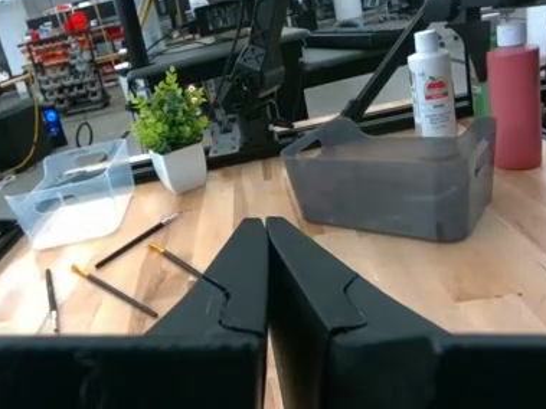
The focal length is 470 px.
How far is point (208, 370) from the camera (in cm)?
3.5
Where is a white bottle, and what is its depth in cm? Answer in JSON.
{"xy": [430, 62], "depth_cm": 48.2}
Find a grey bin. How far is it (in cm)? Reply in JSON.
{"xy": [405, 186], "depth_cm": 43.9}
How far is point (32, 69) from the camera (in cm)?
463.7
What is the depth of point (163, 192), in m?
0.72
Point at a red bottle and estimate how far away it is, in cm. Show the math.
Location: (513, 61)
Endpoints: (512, 22), (516, 169)
Apparent size = √((516 − 512)² + (169 − 22)²) = 147 px
Real size ≈ 16.4 cm
Distance from the camera = focal length × real size / apparent size = 470 × 16.4 / 147 = 52.4 cm
